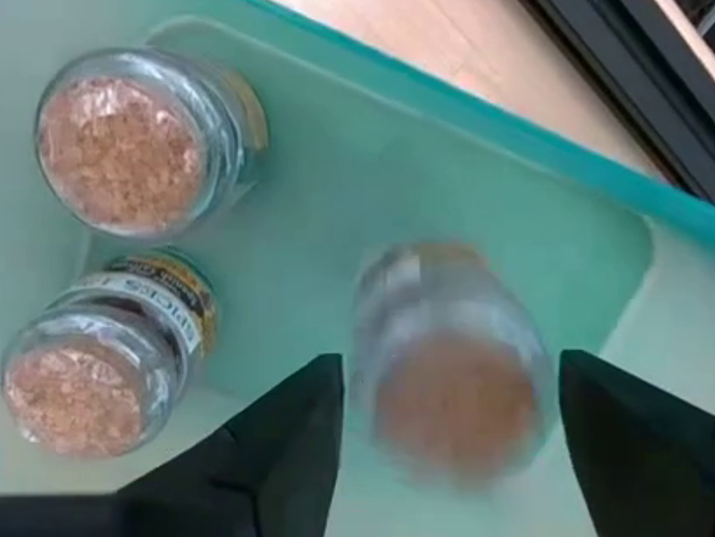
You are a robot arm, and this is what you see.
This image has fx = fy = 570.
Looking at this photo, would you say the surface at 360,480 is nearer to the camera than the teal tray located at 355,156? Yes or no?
No
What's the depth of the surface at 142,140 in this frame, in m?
It's 0.106 m away.
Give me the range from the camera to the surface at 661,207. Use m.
Its depth is about 0.160 m.
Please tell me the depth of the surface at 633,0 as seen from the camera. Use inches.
The surface at 633,0 sits about 5.3 in away.
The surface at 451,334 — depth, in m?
I'd estimate 0.103 m.
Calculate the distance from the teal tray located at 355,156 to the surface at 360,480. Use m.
It comes to 0.114 m.
